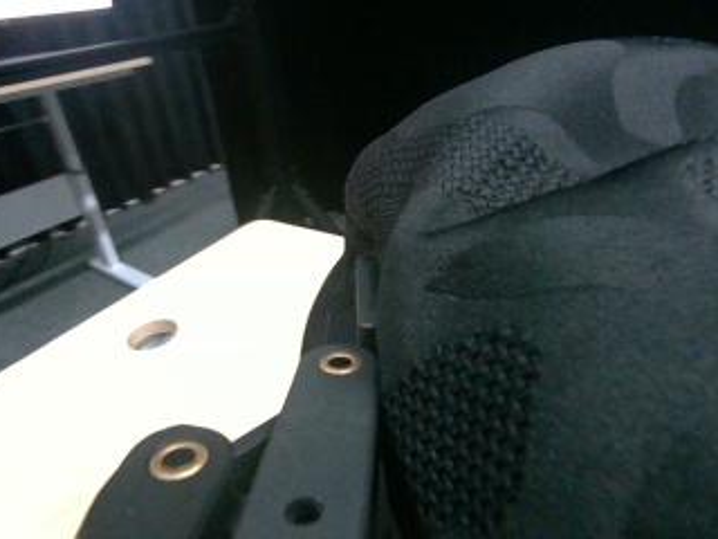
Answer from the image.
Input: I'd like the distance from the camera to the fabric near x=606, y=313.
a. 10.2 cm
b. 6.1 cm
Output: b.
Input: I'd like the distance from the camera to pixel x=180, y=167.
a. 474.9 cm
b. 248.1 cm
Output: b.
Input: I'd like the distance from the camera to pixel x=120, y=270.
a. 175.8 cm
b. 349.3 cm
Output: a.
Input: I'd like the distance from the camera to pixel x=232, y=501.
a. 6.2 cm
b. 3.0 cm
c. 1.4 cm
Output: a.
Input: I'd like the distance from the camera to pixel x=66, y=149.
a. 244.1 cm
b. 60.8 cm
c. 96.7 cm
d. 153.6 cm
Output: d.
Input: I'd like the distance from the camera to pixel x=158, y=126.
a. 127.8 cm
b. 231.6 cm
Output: b.
